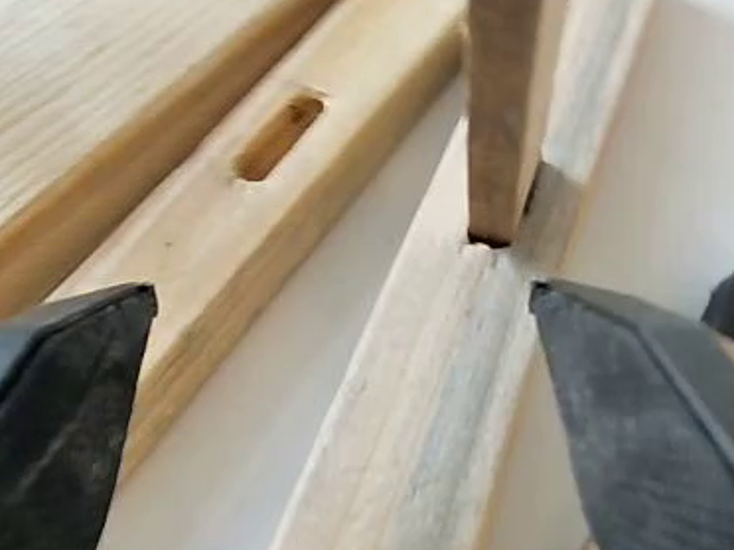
Please compute the straight-line distance between the leg at pixel (456,403) and pixel (590,422). Measure in cm. A rough figure will do. Number only.
4

Farther one, pixel (476,543) or pixel (166,146)?
pixel (166,146)

How far away does pixel (251,119) sit from the point where this was shot? Measure in cm. A rough figure will do. Number only.
15

What's the depth to the leg at pixel (456,403)? Measure in cm. A rough figure will do. Number only.
11

Find the distance between pixel (679,450) and the camera. Measure in cm. A rough figure will do. Number only.
6

Order pixel (600,326) and pixel (356,115) by distance to the camera: which is closest?
pixel (600,326)

